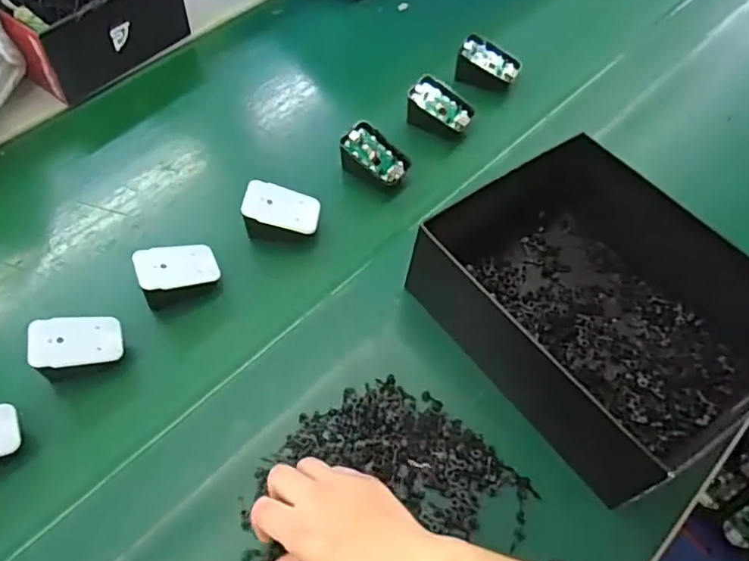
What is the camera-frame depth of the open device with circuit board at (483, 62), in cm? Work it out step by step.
Edge pixels: (457, 55), (519, 73)
Physical span across the view ≈ 7.3 cm
Span in the image = √((519 - 457)² + (73 - 55)²) = 65 px
Focal length ≈ 600 px
Depth = focal length × physical span / span in the image = 600 × 7.3 / 65 = 67.4 cm
